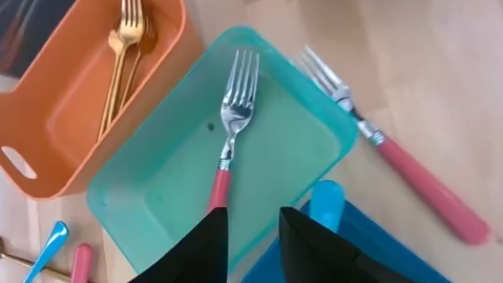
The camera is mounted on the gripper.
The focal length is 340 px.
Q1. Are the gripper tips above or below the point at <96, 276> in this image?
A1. above

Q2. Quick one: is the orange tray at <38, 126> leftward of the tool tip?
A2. yep

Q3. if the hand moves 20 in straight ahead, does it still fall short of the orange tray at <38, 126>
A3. nope

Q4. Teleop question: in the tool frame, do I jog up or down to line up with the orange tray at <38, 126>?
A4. down

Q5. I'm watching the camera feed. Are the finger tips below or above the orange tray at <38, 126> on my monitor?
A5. below

